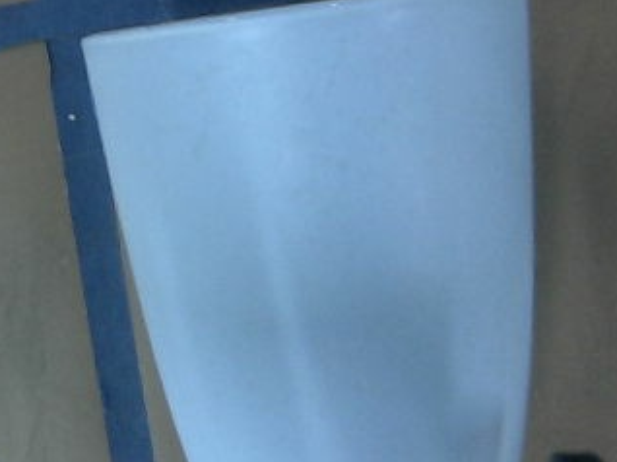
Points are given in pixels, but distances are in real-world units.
Q: What distance separates the spot at pixel [278, 329] from the spot at pixel [443, 451]?
A: 4.3 centimetres.
Q: distance from camera to the spot at pixel [437, 350]?
A: 18.6 centimetres.
Q: Would you say the spot at pixel [443, 451] lies more than 14 centimetres from where the camera is?
A: Yep.
Q: How far does the spot at pixel [422, 363] lie from the point of view of this shot?
A: 18.6 centimetres.
